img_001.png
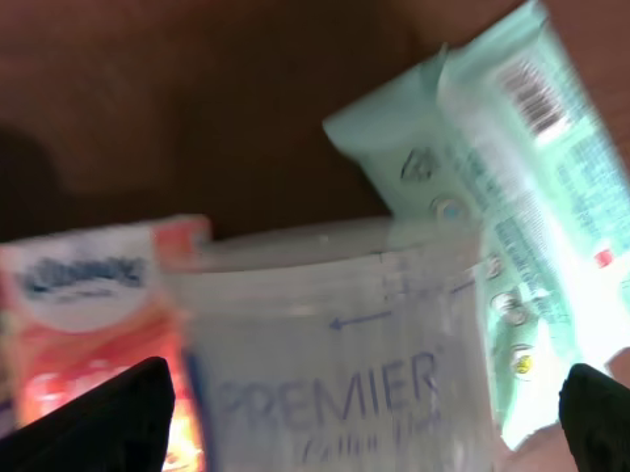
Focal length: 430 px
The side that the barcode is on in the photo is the right.
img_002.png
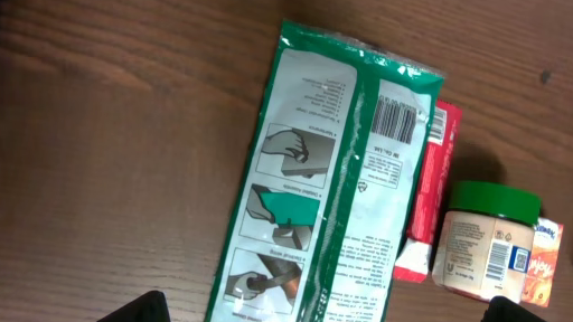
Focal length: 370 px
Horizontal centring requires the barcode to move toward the left.
